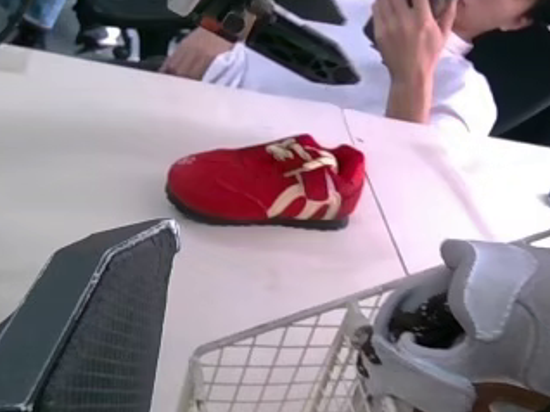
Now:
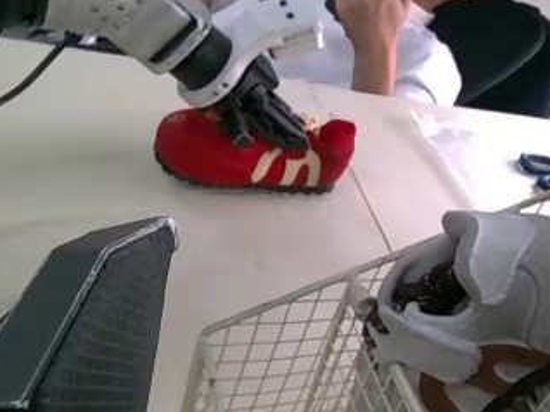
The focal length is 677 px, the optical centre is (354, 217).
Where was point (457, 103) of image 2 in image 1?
[491, 133]
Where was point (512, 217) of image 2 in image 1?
[514, 248]
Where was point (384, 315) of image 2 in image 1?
[377, 345]
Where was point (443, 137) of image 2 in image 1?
[474, 168]
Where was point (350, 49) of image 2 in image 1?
[386, 76]
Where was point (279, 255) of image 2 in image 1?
[293, 278]
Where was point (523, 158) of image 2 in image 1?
out of view
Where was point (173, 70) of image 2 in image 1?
moved
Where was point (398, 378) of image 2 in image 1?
out of view
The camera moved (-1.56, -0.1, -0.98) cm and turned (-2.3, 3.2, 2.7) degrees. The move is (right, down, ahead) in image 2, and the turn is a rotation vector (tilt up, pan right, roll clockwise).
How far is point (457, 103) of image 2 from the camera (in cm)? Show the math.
Match in image 1: (491, 133)
Lens distortion: small
Without the rotation = (491, 133) rotated by (2.3, -3.2, -2.7) degrees = (448, 101)
Disparity in x = 448 - 457 = -9 px, too small to triangulate
Depth ≈ 101.1 cm
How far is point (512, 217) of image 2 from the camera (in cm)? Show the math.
Match in image 1: (514, 248)
Lens distortion: small
Without the rotation = (514, 248) rotated by (2.3, -3.2, -2.7) degrees = (475, 214)
Disparity in x = 475 - 512 = -37 px
Pixels from centre = 475 - 354 = 121 px
Depth = (focal length * move right - pixels from centre * move ahead) / disparity = (677 * (-1.56) - 121 * (-0.98)) / (-37) = (-1056.12 - (-118.58)) / (-37) = -937.54 / (-37) = 25.3 cm
